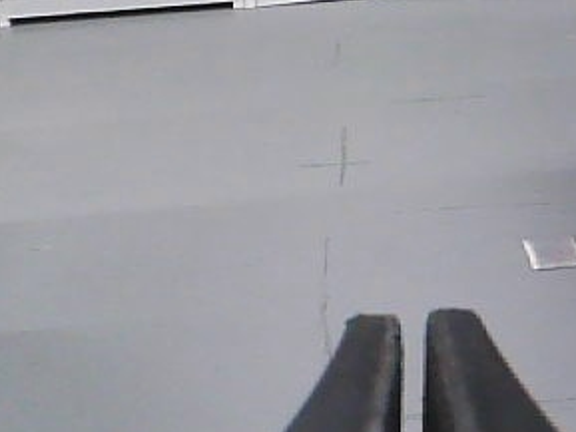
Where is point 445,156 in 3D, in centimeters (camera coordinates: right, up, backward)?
(39.2, 14.8, -244.1)

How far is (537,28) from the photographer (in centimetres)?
328.9

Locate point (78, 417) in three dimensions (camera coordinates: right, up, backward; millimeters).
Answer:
(-336, -326, -1701)

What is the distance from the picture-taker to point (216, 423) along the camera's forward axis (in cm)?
163.9

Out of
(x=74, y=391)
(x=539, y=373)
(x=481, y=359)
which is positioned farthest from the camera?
(x=74, y=391)

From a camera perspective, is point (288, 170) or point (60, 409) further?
point (288, 170)

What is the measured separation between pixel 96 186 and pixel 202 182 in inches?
10.32

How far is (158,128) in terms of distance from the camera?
9.280ft

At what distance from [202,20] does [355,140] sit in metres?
1.375

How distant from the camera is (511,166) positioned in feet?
7.715

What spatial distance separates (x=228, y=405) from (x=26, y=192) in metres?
1.085

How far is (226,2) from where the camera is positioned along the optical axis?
392.5 centimetres

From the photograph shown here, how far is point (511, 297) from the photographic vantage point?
184.7 centimetres

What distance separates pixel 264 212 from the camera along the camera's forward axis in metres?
2.289

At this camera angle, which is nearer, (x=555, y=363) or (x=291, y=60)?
(x=555, y=363)

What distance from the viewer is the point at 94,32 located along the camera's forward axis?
377.6cm

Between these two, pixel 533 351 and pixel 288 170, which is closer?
pixel 533 351

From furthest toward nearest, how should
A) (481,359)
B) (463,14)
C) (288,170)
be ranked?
1. (463,14)
2. (288,170)
3. (481,359)

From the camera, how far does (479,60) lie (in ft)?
10.045

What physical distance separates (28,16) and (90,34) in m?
0.365

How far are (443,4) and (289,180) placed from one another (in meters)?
1.549

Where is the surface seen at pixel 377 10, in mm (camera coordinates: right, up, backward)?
(334, 776, -3675)

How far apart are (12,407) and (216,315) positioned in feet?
1.256
